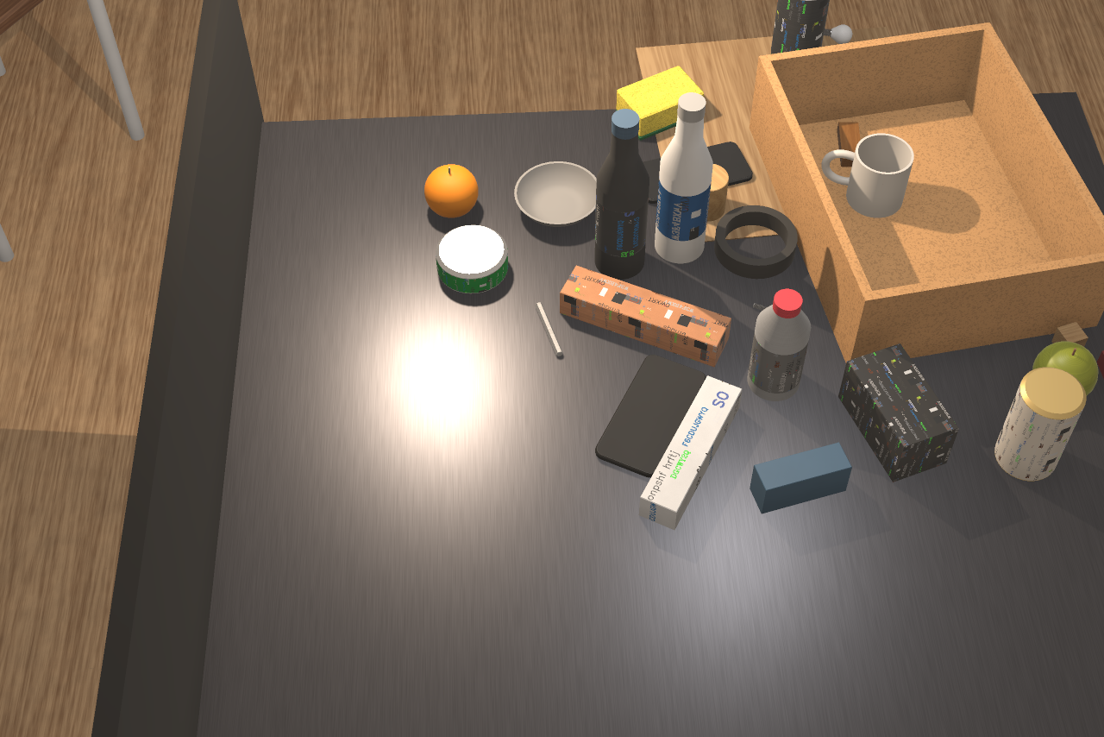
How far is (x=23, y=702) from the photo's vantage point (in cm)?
226.8

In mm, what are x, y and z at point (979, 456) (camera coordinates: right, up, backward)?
(463, -96, -1607)

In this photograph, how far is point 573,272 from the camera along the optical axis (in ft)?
5.647

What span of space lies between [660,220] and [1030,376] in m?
0.462

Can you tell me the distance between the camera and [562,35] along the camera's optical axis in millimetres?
3193

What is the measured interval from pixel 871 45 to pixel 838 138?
12.5cm

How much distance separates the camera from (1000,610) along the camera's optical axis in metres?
1.494

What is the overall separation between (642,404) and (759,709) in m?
0.372

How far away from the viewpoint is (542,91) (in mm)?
3086

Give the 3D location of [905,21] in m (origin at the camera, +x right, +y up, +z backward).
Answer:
(0.765, 0.752, -3.213)

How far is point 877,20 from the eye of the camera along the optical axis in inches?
126.59

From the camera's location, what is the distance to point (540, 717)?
1.429 metres

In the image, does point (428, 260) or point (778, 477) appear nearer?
point (778, 477)

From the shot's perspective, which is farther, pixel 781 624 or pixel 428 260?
pixel 428 260

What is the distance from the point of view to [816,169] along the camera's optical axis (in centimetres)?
170.2

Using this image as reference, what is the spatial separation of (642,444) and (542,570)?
0.184 meters

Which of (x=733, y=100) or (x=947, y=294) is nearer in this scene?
(x=947, y=294)
